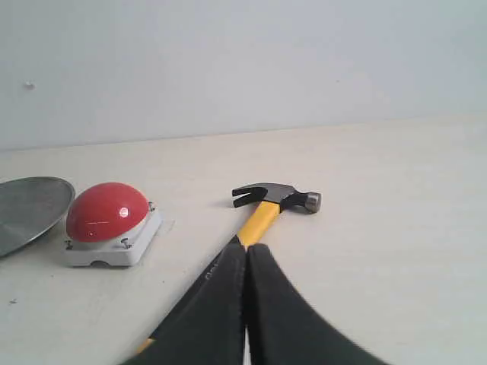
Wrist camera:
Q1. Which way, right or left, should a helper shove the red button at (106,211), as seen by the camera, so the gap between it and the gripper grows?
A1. Left.

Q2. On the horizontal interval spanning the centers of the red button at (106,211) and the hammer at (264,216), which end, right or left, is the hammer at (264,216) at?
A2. Right.

